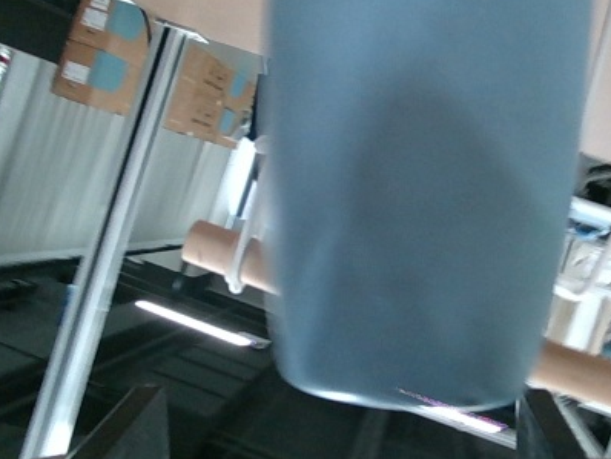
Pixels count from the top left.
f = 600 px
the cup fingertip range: 3.8 inches
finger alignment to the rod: Right: 2.9 inches; up: 0.5 inches
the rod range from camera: 6.5 inches
